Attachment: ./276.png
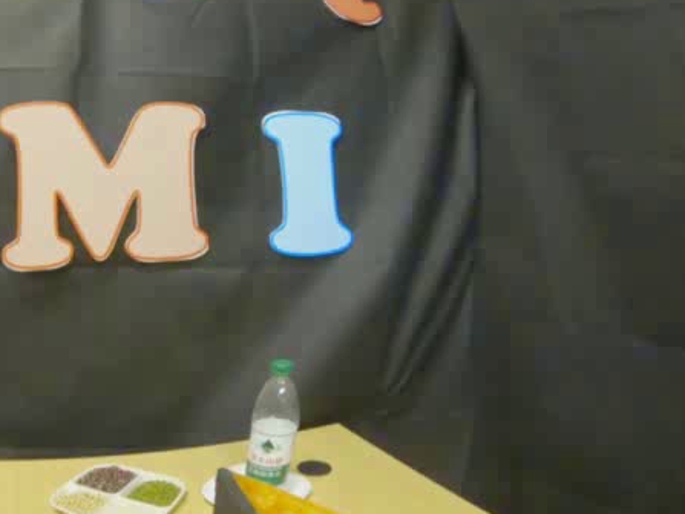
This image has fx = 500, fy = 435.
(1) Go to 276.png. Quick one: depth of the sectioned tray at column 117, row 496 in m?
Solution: 0.574 m
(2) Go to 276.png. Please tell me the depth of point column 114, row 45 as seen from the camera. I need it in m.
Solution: 0.757 m
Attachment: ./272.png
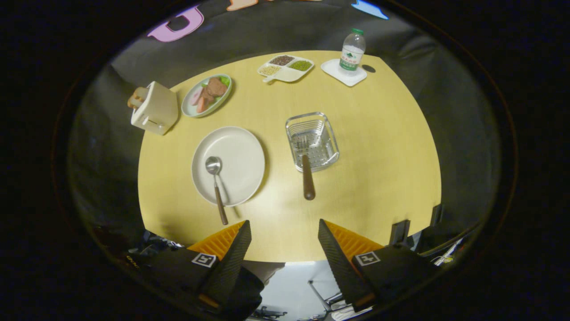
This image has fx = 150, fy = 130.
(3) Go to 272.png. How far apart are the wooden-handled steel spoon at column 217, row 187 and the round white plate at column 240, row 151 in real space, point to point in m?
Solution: 0.116 m
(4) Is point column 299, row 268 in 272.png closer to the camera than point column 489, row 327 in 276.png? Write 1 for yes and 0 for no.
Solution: 1
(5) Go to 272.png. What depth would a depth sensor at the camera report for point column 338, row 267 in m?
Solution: 0.074 m
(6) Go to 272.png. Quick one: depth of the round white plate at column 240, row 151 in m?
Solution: 0.348 m
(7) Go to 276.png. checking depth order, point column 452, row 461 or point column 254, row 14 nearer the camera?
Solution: point column 254, row 14
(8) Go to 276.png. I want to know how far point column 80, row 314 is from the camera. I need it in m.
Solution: 0.749 m
